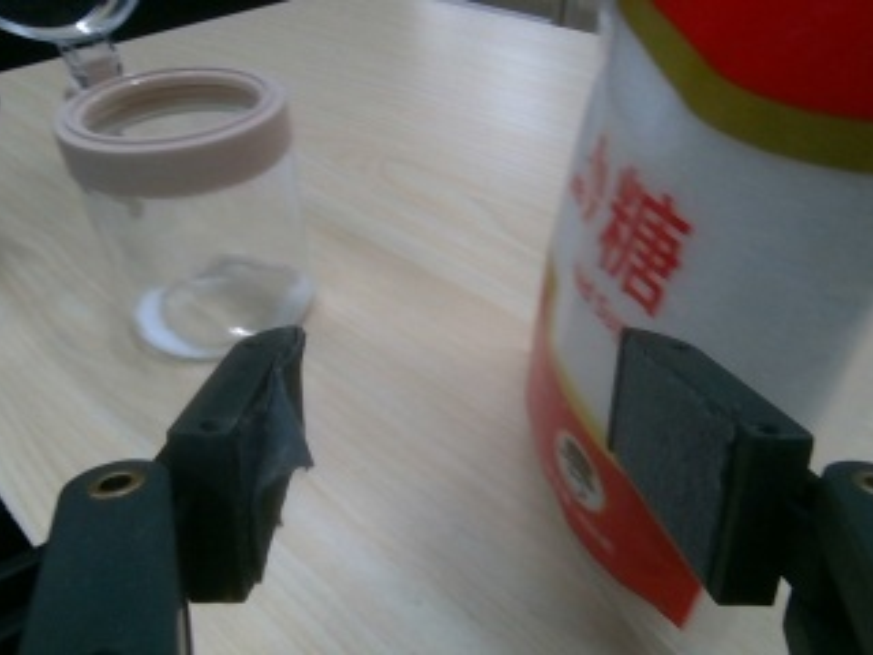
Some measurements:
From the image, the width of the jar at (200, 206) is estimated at 7.1 centimeters.
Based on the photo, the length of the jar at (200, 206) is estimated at 11.5 centimeters.
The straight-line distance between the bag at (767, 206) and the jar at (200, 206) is 16.5 centimeters.
